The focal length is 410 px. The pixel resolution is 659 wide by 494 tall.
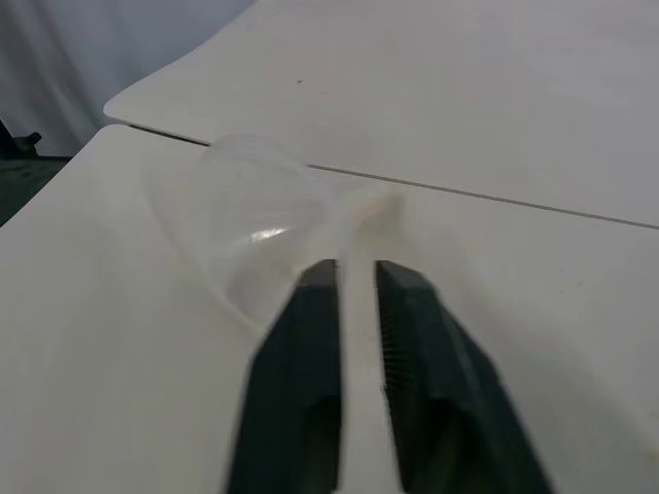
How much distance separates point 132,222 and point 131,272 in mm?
32

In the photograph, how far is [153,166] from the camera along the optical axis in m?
0.208

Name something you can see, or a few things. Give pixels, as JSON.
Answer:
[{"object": "clear funnel", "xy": [253, 216]}]

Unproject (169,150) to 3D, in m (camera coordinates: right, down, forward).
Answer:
(-0.085, -0.052, 0.216)

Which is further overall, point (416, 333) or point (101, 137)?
point (101, 137)

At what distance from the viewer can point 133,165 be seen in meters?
0.211

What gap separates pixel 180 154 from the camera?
0.699 feet

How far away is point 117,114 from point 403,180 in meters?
0.177

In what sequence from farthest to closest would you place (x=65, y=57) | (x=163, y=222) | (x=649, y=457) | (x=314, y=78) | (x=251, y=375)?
(x=65, y=57) > (x=314, y=78) > (x=163, y=222) > (x=649, y=457) > (x=251, y=375)

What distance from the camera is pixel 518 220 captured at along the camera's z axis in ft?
0.597

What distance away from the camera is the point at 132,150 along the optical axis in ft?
0.720

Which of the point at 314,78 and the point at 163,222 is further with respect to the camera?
the point at 314,78

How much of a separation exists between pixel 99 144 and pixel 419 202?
177mm

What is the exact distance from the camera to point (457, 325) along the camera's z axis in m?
0.070

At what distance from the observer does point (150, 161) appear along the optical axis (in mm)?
211

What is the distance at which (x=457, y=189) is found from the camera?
19.6cm

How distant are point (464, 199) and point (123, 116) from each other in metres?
0.203

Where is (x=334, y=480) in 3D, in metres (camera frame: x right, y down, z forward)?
(0.001, 0.037, 0.064)
